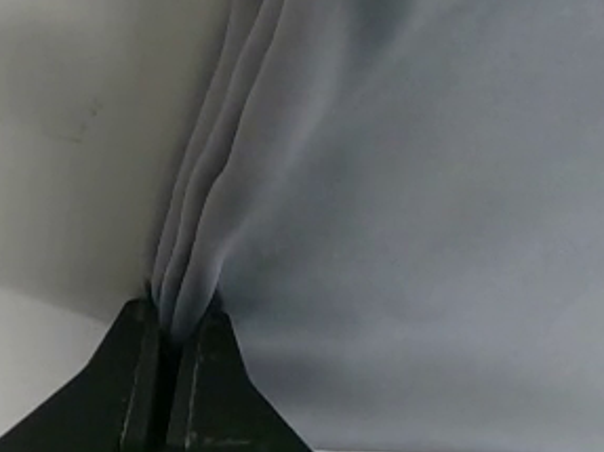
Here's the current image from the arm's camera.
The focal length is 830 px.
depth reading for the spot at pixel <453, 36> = 122 millimeters
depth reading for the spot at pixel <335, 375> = 165 millimeters
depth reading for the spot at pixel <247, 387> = 104 millimeters
